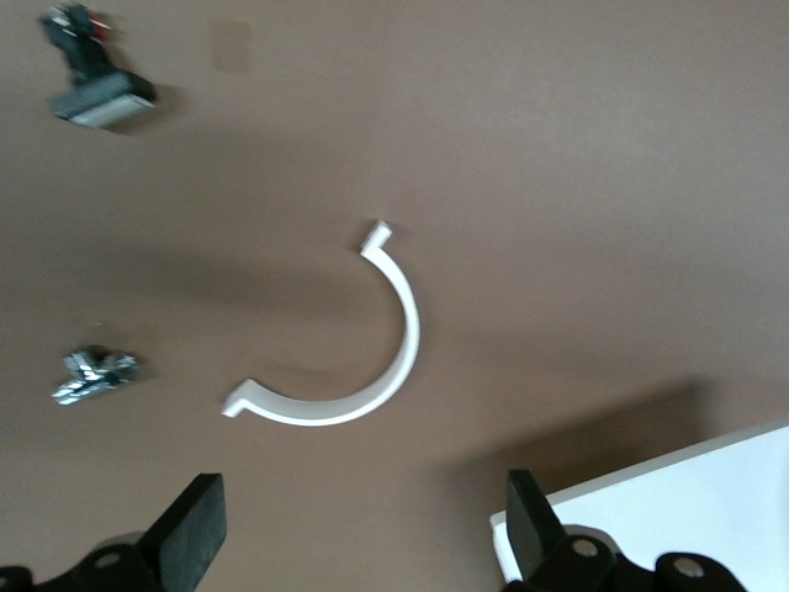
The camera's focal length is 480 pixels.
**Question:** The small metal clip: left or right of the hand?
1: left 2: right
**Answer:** 1

